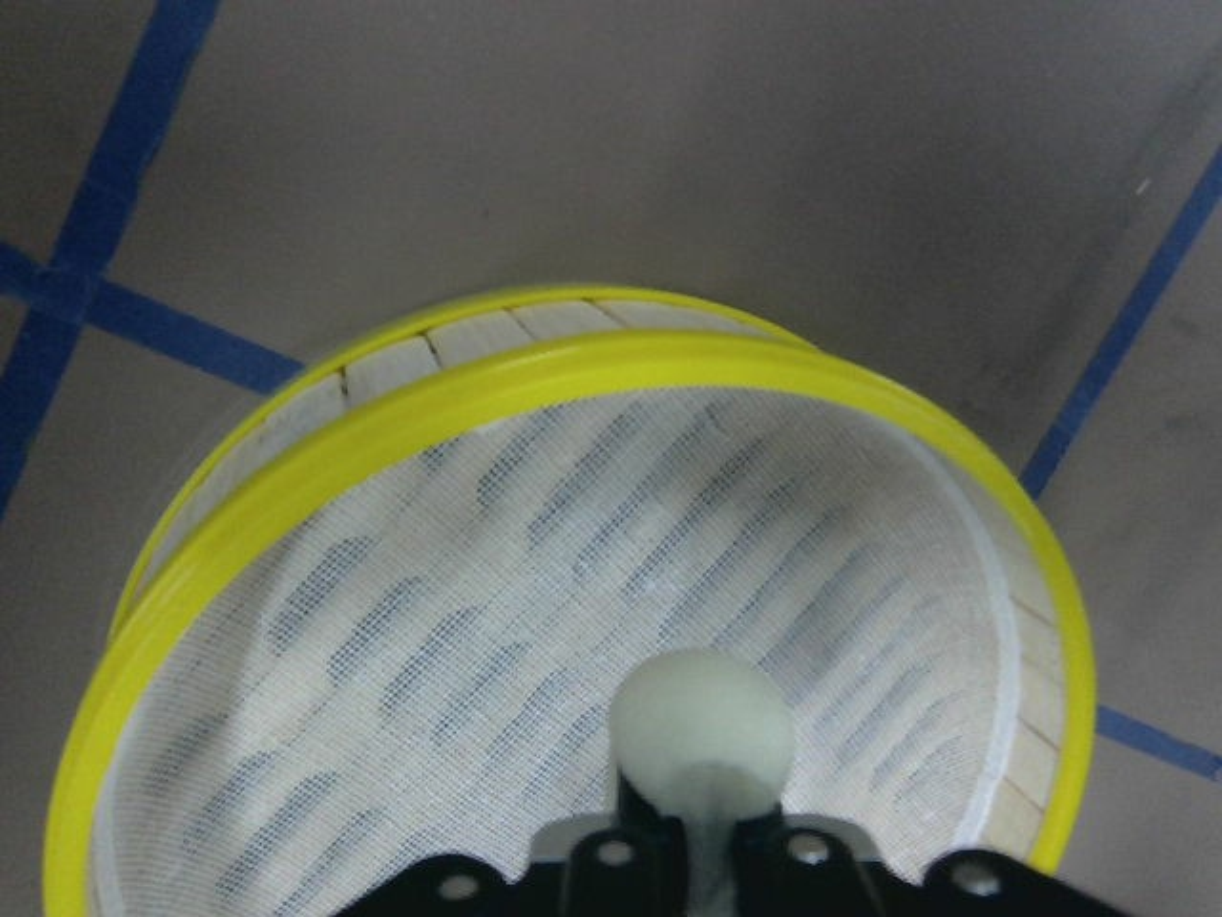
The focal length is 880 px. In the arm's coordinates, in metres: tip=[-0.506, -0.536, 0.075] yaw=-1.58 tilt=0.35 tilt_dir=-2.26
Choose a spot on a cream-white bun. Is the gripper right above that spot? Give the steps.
Cream-white bun: pixel (703, 723)
Going straight down, the gripper lands at: (606, 636)
Gap right in the picture ~ -0.002 m
Gap up in the picture ~ 0.023 m (measured in the arm's xy plane; from this camera angle, the point appears below the landing spot)
Picture right, in the arm's axes = (cos(yaw), sin(yaw)) = (cos(-1.58), sin(-1.58)) = (-0.009, -1.000)
Picture up, in the arm's axes = (-sin(yaw), cos(yaw)) = (1.000, -0.009)
Move = gap right * picture right + gap up * picture up = -0.002 * (-0.009, -1.000) + 0.023 * (1.000, -0.009) = (0.023, 0.002) m
Goal = tip + move = (-0.506, -0.536) + (0.023, 0.002) = (-0.483, -0.534) m
Length of the move = sqrt(0.023**2 + 0.002**2) = 0.023 m
Lined up (within 0.02 m)? 0.023 >= 0.02, so no
